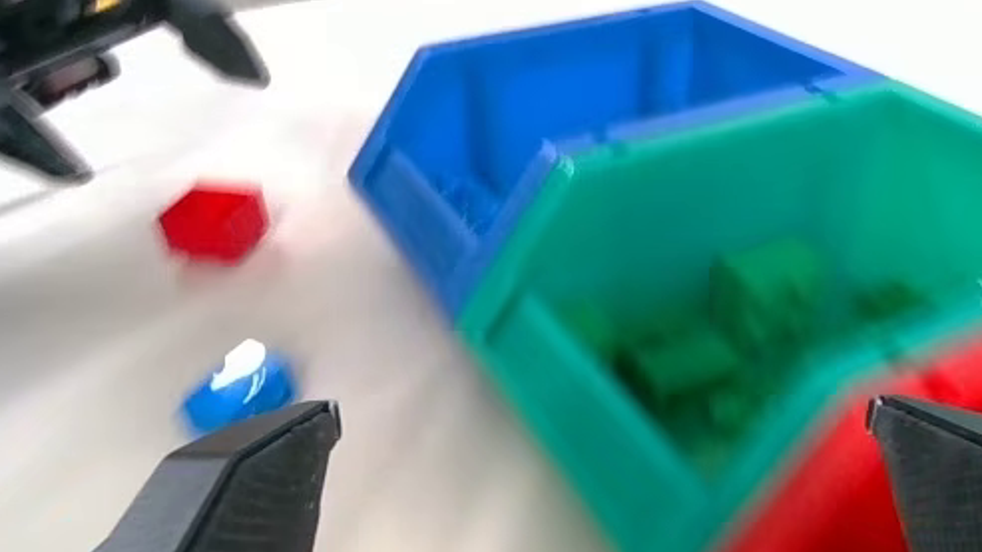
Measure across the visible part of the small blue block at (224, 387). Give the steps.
True size ≈ 3.5 cm
Edge pixels: (183, 403), (289, 364)
Apparent size = √((289 - 183)² + (403 - 364)²) = 113 px
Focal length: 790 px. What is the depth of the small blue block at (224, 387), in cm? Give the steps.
Distance from the camera = focal length · true size / apparent size = 790 · 3.5 / 113 = 24.5 cm
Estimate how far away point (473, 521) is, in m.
0.241
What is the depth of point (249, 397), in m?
0.251
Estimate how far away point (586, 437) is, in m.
0.214
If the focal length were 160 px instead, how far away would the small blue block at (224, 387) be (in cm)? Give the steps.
Distance from the camera = focal length · true size / apparent size = 160 · 3.5 / 113 = 5.0 cm
